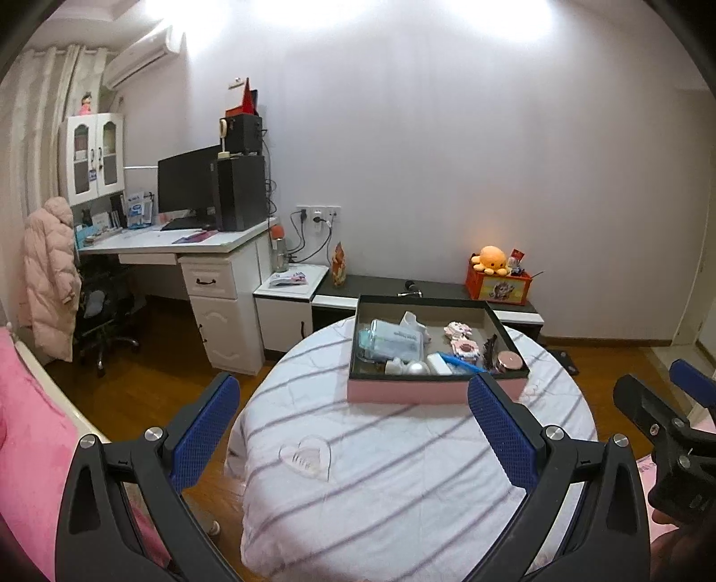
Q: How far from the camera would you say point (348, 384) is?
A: 37.1 cm
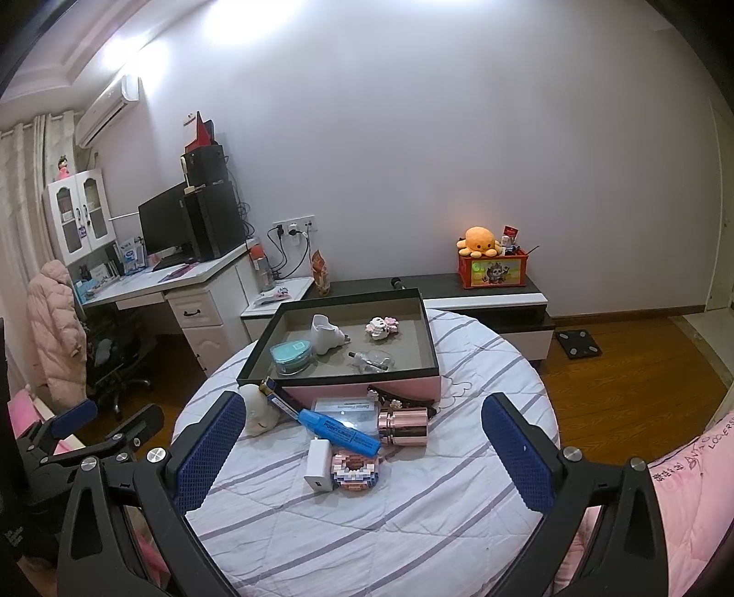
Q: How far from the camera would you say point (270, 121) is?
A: 118.8 cm
